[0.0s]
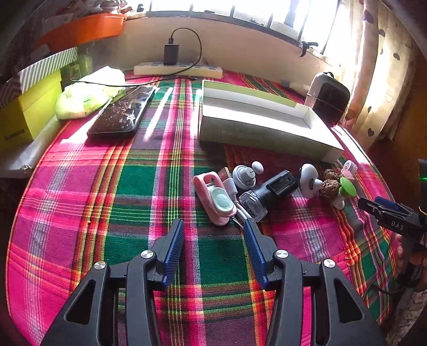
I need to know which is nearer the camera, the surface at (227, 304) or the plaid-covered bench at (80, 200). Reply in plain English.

Between the surface at (227, 304) and the plaid-covered bench at (80, 200), the one closer to the camera is the surface at (227, 304).

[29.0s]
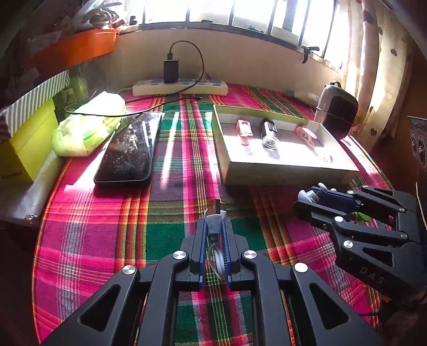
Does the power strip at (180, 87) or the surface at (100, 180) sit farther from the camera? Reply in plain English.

Of the power strip at (180, 87) and the surface at (100, 180), the one with the larger depth is the power strip at (180, 87).

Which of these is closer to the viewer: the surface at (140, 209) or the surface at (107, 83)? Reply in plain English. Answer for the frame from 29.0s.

Of the surface at (140, 209) and the surface at (107, 83), the one in front from the camera's view is the surface at (140, 209).

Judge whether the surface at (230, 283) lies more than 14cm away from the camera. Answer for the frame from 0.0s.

No.

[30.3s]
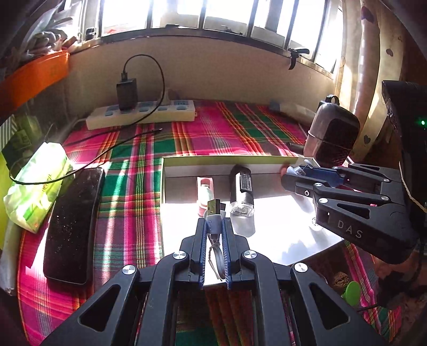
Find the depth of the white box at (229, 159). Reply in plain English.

In this image, the depth of the white box at (229, 159) is roughly 21.3cm.

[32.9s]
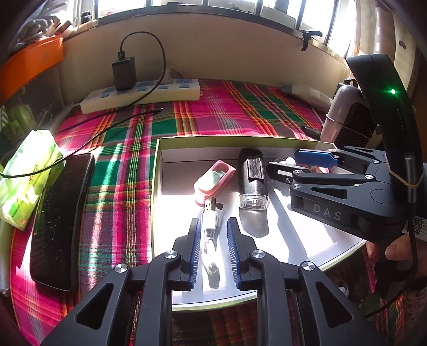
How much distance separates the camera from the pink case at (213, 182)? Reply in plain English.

The depth at the pink case at (213, 182) is 14.2cm.

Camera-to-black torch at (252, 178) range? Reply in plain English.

The camera is separated from the black torch at (252, 178) by 15.1cm.

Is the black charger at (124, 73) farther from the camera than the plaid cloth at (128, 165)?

Yes.

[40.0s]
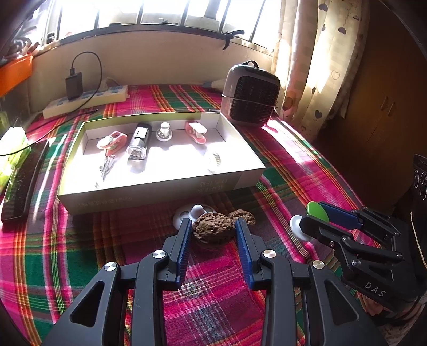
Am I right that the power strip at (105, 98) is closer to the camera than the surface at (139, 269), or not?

No.

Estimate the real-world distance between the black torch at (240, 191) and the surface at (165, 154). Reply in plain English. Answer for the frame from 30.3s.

The vector from the black torch at (240, 191) to the surface at (165, 154) has a length of 13.4cm.

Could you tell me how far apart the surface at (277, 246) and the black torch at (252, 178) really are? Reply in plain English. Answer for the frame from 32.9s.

Between the surface at (277, 246) and the black torch at (252, 178), the distance is 6.8cm.

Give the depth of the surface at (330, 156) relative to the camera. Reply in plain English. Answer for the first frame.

The z-distance from the camera to the surface at (330, 156) is 22.2cm.

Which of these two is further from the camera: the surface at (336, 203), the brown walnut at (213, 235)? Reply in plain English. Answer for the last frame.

Of the surface at (336, 203) and the brown walnut at (213, 235), the more distant from the viewpoint is the surface at (336, 203).

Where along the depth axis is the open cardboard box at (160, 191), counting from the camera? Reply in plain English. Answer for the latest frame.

Measured from the camera, the open cardboard box at (160, 191) is 15.8cm away.

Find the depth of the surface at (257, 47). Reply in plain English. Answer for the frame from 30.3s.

The surface at (257, 47) appears at a camera distance of 35.0cm.

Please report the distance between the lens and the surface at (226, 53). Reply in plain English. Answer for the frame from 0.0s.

Looking through the camera, the surface at (226, 53) is about 45.3cm away.

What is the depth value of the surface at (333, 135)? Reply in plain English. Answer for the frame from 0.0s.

In camera coordinates, the surface at (333, 135) has a depth of 33.7cm.

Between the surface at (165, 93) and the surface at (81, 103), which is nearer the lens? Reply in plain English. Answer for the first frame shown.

Weighing the surface at (81, 103) against the surface at (165, 93) for camera distance, the nearer is the surface at (81, 103).

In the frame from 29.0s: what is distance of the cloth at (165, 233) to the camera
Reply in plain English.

The depth at the cloth at (165, 233) is 14.2cm.

